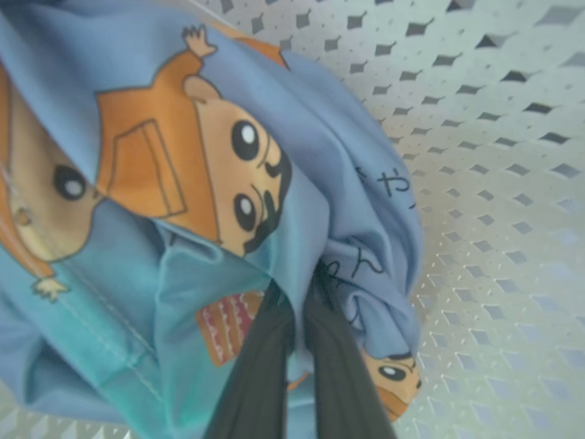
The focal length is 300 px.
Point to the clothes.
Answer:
(163, 182)

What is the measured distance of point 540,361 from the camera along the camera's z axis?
10.0 cm

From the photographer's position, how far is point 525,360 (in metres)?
0.105

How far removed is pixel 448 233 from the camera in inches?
4.88

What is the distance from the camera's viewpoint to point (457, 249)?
12.6 cm

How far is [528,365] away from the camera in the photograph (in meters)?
0.105

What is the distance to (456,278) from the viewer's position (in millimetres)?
133
